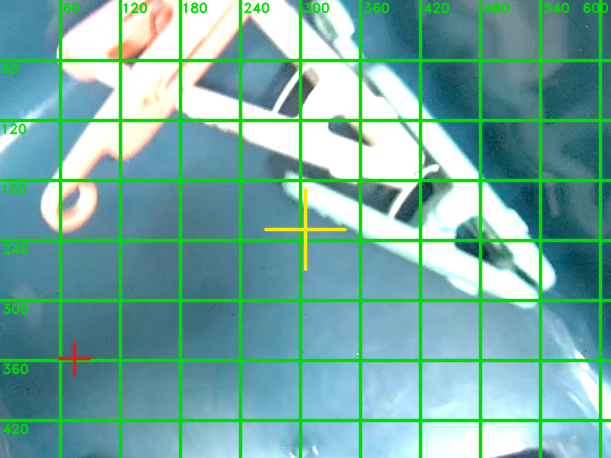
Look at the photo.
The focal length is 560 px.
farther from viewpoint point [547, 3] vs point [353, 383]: point [353, 383]
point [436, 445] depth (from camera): 15 cm
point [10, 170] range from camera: 14 cm
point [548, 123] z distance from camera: 12 cm
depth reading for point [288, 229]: 14 cm
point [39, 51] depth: 12 cm
